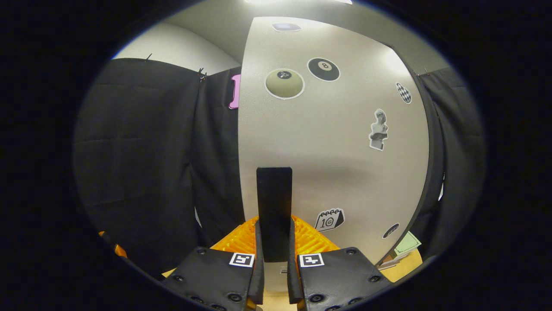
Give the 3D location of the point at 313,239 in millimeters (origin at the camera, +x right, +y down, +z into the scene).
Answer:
(30, 73, 88)

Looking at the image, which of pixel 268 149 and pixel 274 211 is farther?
pixel 268 149

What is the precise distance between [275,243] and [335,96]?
20.0 cm

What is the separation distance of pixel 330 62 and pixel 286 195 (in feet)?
0.645

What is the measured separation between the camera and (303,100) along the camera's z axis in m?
0.140

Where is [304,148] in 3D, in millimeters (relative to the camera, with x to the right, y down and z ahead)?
(30, -12, 143)

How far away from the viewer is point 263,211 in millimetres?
117

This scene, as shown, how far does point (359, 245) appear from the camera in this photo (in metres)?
0.148

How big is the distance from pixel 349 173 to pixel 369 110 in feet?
0.315

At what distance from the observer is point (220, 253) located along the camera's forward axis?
60 mm

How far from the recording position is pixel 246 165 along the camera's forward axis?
0.145m

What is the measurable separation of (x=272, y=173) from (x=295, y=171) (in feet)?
0.122

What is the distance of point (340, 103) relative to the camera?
13.9 centimetres

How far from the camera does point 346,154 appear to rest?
0.143m

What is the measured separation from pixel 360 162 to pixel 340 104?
8.1cm

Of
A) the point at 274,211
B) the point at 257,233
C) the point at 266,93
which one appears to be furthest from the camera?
the point at 266,93

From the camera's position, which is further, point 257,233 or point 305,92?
point 305,92

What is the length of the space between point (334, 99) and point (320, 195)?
0.423 ft

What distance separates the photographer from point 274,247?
0.117 meters

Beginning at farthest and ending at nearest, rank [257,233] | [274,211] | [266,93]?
1. [266,93]
2. [274,211]
3. [257,233]

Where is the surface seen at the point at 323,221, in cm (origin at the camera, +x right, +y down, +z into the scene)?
(6.0, 9.2, 15.1)

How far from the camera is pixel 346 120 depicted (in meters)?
0.140
